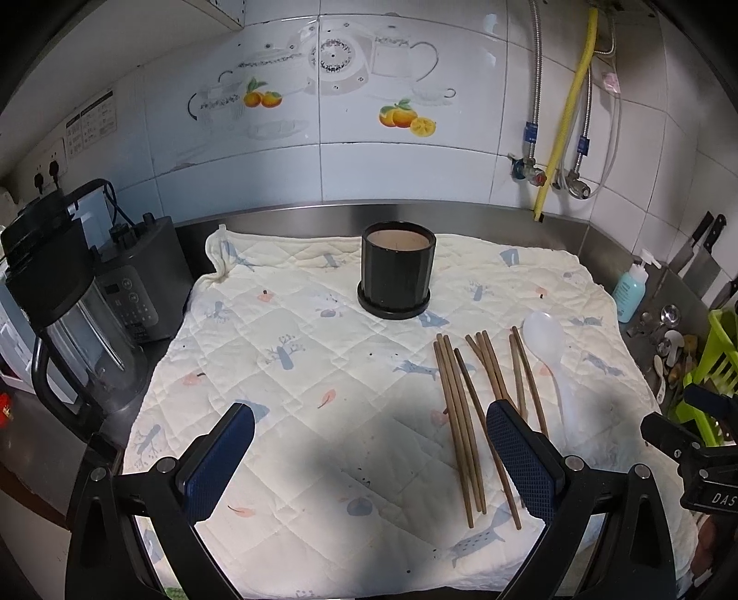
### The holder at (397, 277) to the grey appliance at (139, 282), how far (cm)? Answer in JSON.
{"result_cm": 36.5}

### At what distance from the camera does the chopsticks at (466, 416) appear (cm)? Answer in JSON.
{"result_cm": 29.0}

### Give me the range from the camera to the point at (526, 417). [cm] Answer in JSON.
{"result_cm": 28.0}

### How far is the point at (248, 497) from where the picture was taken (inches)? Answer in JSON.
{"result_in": 8.6}

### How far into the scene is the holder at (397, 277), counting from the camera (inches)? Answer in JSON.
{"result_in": 14.6}

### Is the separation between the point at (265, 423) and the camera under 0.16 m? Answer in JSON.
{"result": false}

